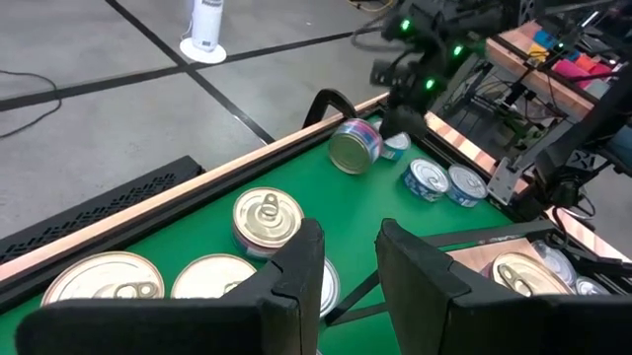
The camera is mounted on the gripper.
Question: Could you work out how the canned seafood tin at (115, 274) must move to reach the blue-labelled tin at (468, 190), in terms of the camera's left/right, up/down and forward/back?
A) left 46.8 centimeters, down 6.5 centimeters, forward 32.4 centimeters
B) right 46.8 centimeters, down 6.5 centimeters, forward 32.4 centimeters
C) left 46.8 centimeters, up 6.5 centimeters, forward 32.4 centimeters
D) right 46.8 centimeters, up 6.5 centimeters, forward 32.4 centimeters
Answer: D)

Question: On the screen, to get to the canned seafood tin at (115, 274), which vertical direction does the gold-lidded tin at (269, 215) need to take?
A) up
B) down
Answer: B)

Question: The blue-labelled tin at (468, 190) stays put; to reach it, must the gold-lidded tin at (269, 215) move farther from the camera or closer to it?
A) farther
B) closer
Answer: A)

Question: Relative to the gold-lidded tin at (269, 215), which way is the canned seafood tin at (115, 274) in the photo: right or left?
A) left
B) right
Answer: A)

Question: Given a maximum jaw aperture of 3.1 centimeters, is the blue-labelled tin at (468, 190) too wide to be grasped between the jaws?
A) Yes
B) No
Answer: A)

